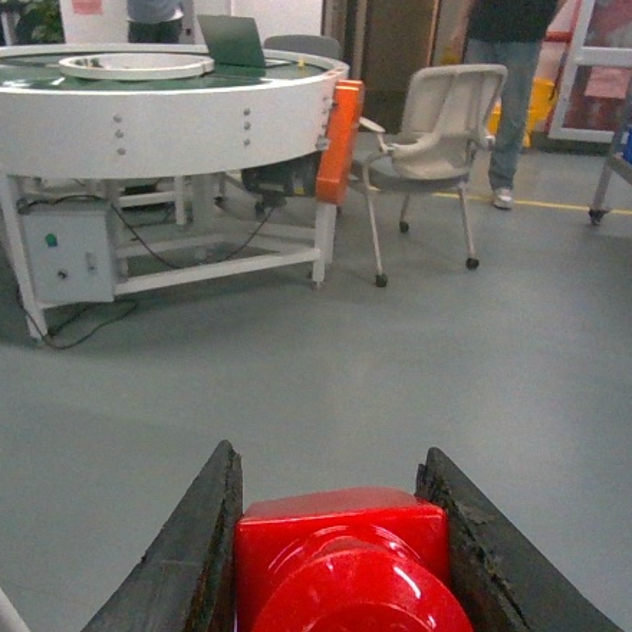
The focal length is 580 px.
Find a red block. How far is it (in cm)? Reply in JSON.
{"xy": [345, 572], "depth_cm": 7.0}
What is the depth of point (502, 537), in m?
0.073
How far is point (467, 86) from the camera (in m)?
2.105
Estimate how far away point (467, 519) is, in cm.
7.7
